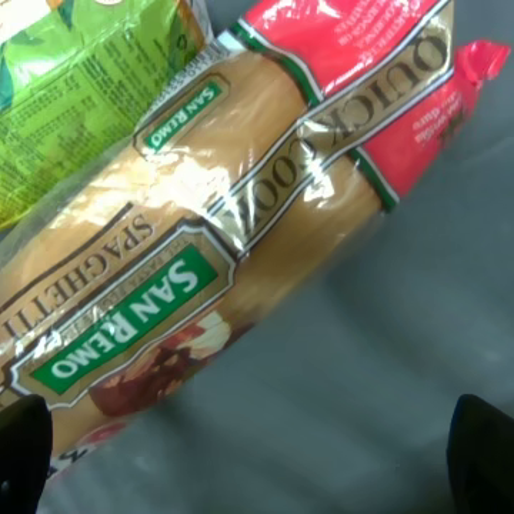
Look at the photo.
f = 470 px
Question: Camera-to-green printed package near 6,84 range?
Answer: approximately 139 millimeters

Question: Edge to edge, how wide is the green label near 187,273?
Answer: approximately 12 millimeters

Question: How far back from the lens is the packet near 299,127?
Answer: approximately 136 millimeters

